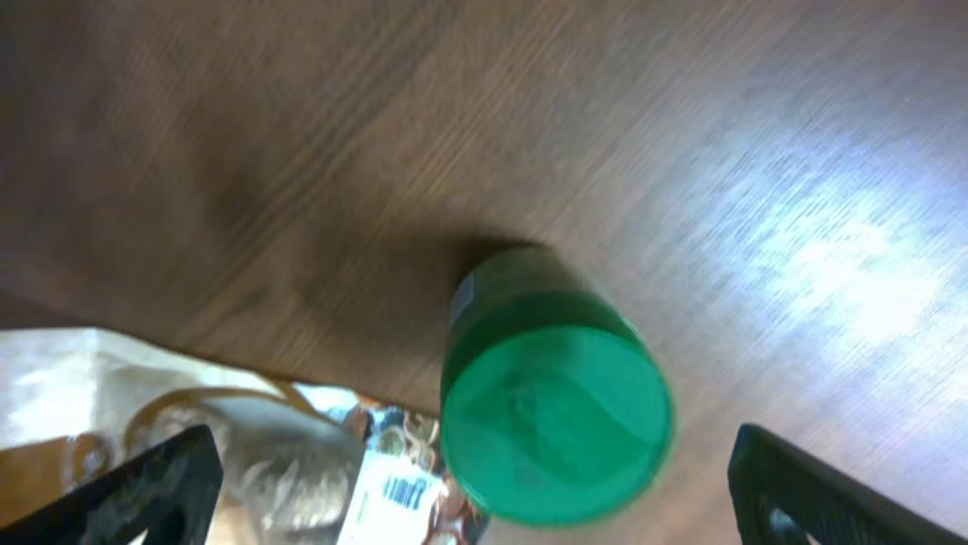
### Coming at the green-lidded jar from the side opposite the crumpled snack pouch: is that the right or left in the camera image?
Right

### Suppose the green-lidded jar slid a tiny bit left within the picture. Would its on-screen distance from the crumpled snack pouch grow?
No

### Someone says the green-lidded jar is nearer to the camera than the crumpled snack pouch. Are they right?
Yes

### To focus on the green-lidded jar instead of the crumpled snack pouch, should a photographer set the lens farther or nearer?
Nearer

